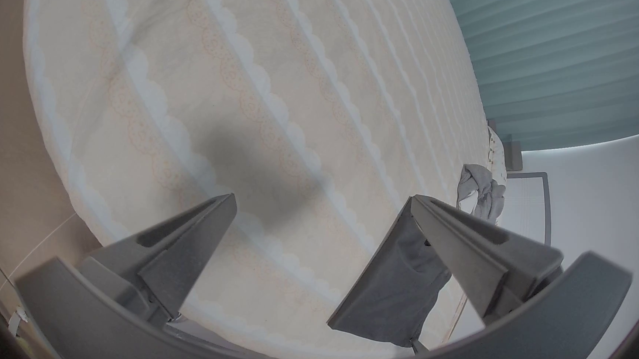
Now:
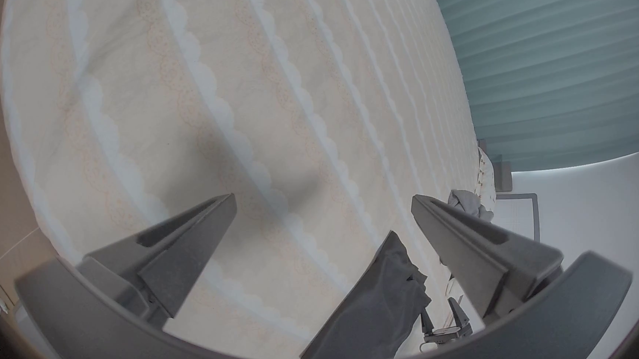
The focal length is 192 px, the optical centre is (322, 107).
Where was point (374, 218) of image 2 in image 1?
[395, 182]
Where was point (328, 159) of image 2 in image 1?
[353, 122]
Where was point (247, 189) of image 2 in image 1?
[285, 147]
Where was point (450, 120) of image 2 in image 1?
[460, 97]
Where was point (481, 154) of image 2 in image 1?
[491, 132]
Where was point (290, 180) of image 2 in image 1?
[322, 140]
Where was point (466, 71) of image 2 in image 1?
[473, 50]
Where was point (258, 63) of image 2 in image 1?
[287, 35]
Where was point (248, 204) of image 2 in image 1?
[286, 161]
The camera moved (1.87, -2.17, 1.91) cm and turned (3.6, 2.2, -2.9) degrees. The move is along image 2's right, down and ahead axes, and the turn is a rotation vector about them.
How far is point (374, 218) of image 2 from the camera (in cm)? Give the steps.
In image 1: (395, 182)
Lens distortion: too large to triangulate
Estimated depth ≈ 23.4 cm
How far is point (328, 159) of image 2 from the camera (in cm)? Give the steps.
In image 1: (353, 122)
Lens distortion: small
Without the rotation = (353, 122) rotated by (-3.6, -2.2, 2.9) degrees = (345, 135)
Shift in y = 135 - 159 = -24 px
Pixels from centre = 135 - 107 = 28 px
Depth = (focal length × move down - pixels from centre × move ahead) / shift = (192 × (-2.17) - 28 × 1.91) / (-24) = (-416.64 - 53.48) / (-24) = -470.12 / (-24) = 19.6 cm
